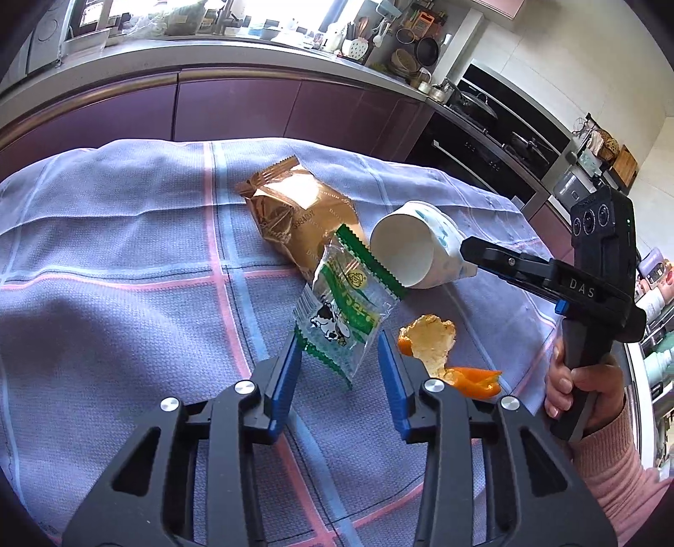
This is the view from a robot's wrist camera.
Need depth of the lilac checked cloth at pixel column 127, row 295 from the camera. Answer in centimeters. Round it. about 10 cm
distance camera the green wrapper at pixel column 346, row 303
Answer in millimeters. about 113 mm
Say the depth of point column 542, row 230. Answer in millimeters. about 1192 mm
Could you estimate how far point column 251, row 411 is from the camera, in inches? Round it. about 3 in
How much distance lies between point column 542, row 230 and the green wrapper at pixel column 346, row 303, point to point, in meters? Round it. about 1.64 m
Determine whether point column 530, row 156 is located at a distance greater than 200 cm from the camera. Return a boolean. false
